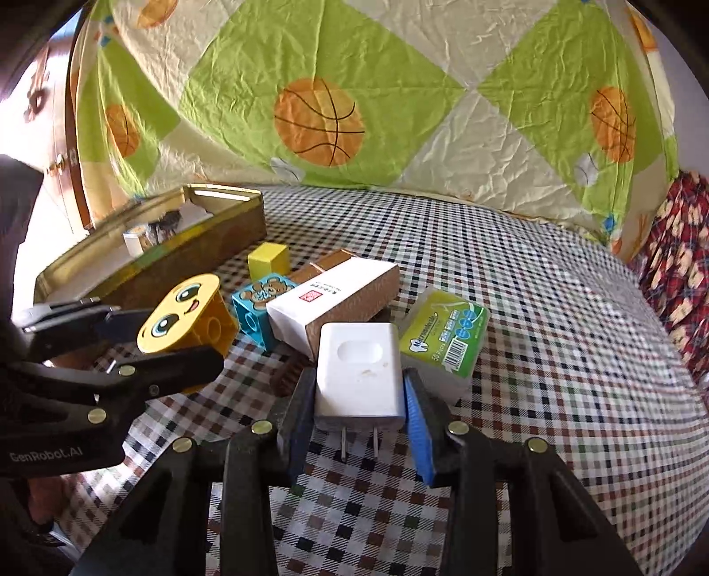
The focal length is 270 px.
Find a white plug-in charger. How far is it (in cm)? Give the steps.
Pixel: (360, 387)
Opposite edges: (316, 391), (403, 391)
Apparent span = 403 − 316 = 87 px
Physical span ≈ 3.5 cm
Distance from the camera = focal length × physical span ÷ apparent span = 270 × 3.5 ÷ 87 = 10.9 cm
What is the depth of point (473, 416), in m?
0.139
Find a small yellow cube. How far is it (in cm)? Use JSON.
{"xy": [269, 258], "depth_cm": 21.0}
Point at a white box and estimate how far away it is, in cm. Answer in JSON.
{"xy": [353, 290], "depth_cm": 15.3}
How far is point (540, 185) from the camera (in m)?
0.365
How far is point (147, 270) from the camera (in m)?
0.176
